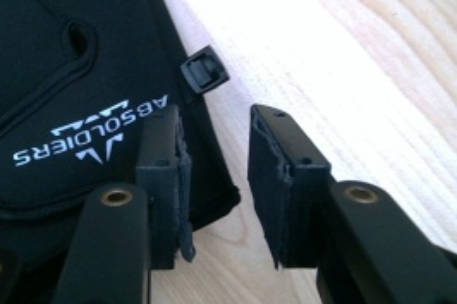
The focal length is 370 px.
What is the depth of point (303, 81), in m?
0.163
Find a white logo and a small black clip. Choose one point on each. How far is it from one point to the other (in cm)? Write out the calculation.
White logo: at (97, 127), depth ≈ 11.0 cm
Small black clip: at (203, 69), depth ≈ 11.5 cm
Offset across the image ≈ 3.6 cm
Depth offset = 11.5 − 11.0 = 0.5 cm
Total distance = √(offset across the image² + depth offset²) = √(3.6² + 0.5²) = 3.6 cm
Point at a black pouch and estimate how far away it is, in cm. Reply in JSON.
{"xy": [23, 40], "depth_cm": 13.3}
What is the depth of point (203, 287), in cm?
14.1
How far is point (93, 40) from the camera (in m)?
0.132
